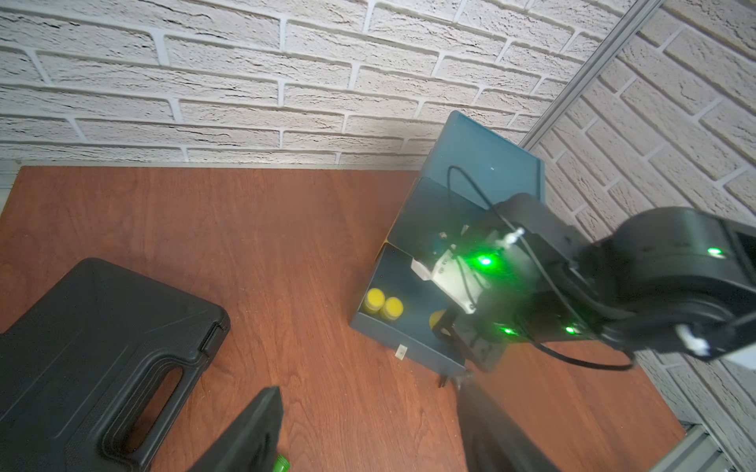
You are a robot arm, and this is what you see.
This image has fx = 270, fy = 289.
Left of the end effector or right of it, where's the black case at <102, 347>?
left
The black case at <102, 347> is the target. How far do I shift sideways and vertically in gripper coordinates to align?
left by 299 millimeters, then down by 141 millimeters
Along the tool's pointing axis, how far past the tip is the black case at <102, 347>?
150 millimeters
